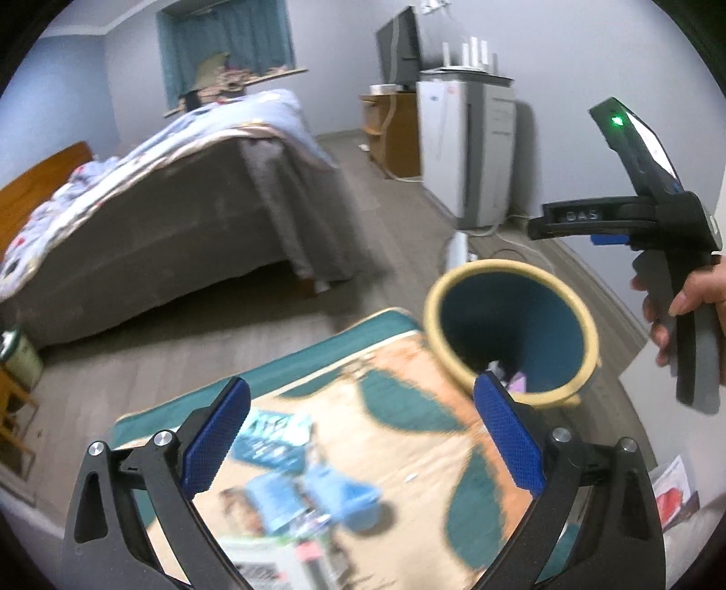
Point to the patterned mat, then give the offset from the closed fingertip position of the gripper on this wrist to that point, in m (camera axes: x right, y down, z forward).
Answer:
[409, 436], offset (0.049, 0.112, 0.141)

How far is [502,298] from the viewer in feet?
1.469

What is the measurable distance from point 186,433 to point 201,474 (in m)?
0.014

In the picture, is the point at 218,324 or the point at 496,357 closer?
the point at 496,357

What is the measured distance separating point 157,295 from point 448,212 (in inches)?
43.01

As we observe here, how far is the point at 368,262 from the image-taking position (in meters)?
0.912

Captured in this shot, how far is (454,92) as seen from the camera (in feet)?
2.241

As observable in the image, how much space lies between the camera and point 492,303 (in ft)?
1.493

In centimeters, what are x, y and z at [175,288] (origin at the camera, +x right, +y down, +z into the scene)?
(-55.1, -3.1, 68.8)

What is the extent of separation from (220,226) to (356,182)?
106.4 centimetres

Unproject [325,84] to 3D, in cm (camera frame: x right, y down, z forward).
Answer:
(-40.3, -226.6, 228.3)

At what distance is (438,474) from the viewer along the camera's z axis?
23.5 cm

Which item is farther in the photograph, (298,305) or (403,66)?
(403,66)

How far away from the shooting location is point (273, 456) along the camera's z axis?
263 millimetres

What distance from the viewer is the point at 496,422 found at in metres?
0.087

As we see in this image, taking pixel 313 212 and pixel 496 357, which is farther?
pixel 313 212

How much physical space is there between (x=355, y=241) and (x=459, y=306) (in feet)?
2.131

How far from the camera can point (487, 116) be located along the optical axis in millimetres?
716
